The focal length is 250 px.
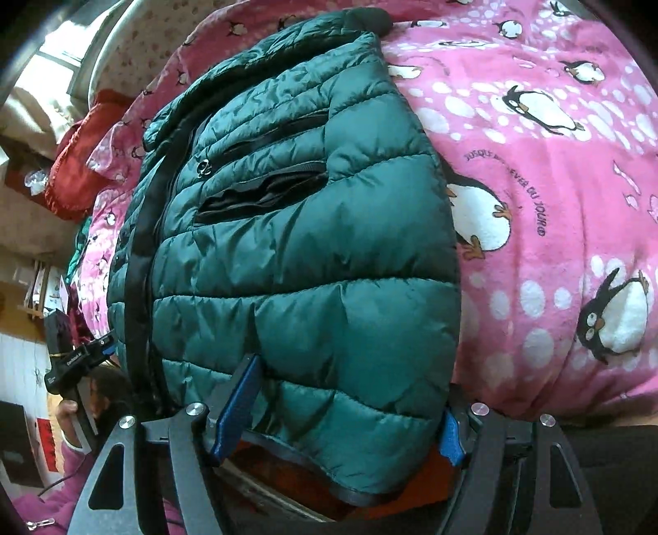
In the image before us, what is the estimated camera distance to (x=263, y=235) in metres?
0.12

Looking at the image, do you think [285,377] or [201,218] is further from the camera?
[201,218]

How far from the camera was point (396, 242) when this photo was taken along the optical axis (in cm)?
8.0

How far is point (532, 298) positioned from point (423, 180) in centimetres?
7.0

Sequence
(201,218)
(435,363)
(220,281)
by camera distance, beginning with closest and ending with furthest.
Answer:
(435,363) → (220,281) → (201,218)

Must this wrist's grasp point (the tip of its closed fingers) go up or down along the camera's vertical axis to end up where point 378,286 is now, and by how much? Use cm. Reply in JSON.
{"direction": "up", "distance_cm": 3.8}

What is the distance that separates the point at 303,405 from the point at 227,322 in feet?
0.19

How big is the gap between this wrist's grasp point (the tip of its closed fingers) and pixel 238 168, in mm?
134

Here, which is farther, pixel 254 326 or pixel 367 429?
pixel 254 326

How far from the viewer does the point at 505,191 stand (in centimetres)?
9.4

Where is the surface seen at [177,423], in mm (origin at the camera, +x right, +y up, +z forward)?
(-49, -42, 63)

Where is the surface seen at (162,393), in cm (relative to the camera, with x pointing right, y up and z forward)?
(-15.0, -9.0, 17.6)

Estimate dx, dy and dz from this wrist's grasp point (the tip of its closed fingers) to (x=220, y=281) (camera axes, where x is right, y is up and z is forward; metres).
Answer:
(-0.062, 0.042, 0.001)

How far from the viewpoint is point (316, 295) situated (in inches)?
3.92

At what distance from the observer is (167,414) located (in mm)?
180

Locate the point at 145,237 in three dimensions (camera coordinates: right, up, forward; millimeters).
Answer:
(-190, 56, 206)

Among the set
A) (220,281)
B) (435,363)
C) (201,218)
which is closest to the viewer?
(435,363)

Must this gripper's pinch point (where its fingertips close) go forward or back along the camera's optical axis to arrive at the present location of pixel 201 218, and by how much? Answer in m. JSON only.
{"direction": "forward", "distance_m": 0.024}

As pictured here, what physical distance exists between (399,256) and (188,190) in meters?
0.19

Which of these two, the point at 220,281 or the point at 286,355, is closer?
the point at 286,355

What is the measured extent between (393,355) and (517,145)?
0.13m

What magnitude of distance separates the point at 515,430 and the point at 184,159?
0.33 meters

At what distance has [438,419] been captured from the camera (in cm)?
7.5

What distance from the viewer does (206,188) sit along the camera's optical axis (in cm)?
16.3

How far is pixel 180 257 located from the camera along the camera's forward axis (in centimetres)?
15.5

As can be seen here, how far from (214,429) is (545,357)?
0.438 ft

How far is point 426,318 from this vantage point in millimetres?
75
